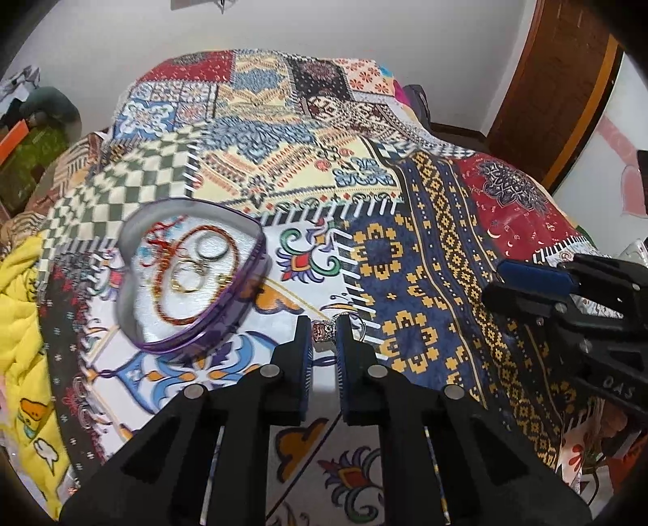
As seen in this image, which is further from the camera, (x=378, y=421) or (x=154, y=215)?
(x=154, y=215)

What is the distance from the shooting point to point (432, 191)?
0.207m

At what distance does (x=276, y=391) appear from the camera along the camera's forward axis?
73 millimetres

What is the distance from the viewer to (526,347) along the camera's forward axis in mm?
143

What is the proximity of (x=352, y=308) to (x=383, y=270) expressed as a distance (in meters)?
0.042

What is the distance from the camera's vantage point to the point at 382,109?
50.8 cm

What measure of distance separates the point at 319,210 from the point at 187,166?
0.122m

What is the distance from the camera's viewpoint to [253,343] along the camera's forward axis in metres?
0.133

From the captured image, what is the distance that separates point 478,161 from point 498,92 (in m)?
2.004

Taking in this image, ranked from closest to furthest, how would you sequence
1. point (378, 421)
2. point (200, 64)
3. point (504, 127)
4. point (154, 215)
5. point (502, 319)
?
point (378, 421)
point (154, 215)
point (502, 319)
point (200, 64)
point (504, 127)

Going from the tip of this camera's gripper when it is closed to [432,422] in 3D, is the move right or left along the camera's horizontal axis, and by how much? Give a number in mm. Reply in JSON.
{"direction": "right", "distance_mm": 35}

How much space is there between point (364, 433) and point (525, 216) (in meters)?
0.246

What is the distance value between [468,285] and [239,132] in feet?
0.829

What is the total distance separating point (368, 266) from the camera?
17.6cm

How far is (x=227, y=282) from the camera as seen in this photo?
13.0 centimetres

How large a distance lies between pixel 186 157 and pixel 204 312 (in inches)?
5.91

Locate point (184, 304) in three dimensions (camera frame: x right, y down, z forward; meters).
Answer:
(-0.074, 0.023, 0.114)

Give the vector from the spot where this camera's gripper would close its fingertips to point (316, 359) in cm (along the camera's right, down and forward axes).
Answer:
(-0.4, 2.1, 0.3)

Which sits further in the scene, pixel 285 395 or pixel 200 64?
pixel 200 64

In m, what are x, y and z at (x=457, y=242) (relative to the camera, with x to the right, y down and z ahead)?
(0.119, -0.016, 0.203)

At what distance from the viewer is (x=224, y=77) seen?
0.435 metres

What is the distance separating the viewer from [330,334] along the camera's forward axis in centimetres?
13.9

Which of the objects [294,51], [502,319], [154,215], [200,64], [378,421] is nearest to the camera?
[378,421]

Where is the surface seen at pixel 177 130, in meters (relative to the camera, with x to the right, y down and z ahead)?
(-0.165, -0.145, 0.214)

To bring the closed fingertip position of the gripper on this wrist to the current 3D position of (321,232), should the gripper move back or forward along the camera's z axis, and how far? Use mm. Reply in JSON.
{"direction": "forward", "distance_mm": 50}

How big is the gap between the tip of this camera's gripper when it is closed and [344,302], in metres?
0.029
